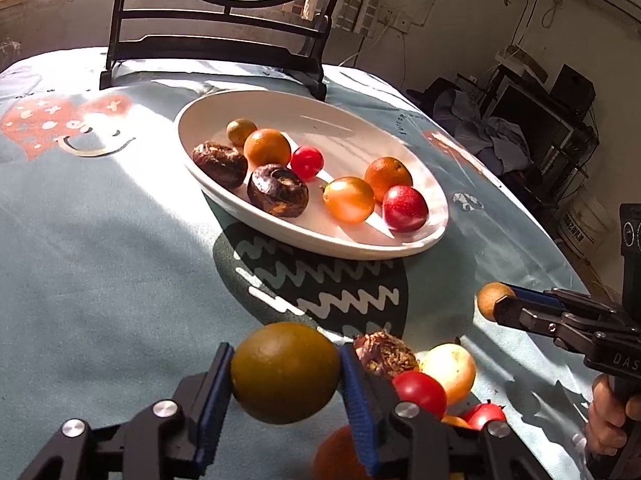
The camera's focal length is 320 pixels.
What's the minimum gripper opening that fits around the olive-brown fruit?
3.8 cm.
How long would a straight line from the oval white plate near x=337, y=246 to the blue tablecloth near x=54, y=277 be?
16.9 cm.
Which one is more distant from the lens: the blue tablecloth or the olive-brown fruit?
The blue tablecloth.
